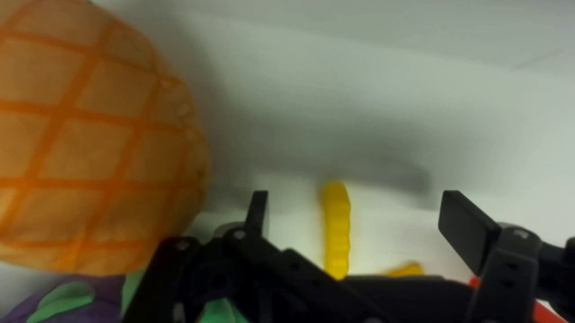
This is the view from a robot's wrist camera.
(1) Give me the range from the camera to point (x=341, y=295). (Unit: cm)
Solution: 7.9 cm
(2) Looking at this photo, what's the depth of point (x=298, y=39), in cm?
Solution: 14.9 cm
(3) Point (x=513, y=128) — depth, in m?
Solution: 0.161 m
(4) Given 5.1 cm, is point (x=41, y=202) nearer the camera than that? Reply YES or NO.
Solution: NO
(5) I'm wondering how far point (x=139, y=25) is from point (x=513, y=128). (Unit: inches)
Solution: 7.2 in
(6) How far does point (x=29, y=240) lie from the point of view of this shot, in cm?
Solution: 9.2 cm
